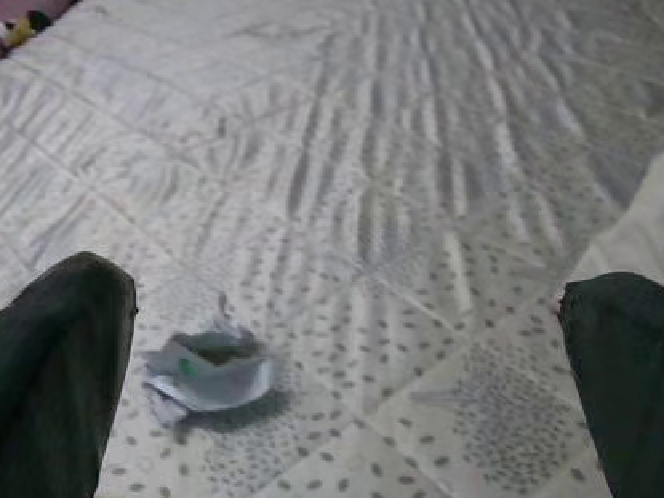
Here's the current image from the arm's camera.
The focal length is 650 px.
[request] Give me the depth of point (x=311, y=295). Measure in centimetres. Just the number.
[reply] 48.3
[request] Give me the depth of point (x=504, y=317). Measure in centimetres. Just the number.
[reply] 45.2
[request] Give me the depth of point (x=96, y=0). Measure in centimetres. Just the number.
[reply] 117.5
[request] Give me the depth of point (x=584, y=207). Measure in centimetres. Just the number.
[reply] 55.5
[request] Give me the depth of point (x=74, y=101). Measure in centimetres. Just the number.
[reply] 81.6
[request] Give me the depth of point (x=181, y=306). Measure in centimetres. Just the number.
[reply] 48.2
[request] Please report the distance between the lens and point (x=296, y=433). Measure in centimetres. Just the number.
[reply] 38.4
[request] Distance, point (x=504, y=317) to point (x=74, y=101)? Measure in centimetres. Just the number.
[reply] 62.1
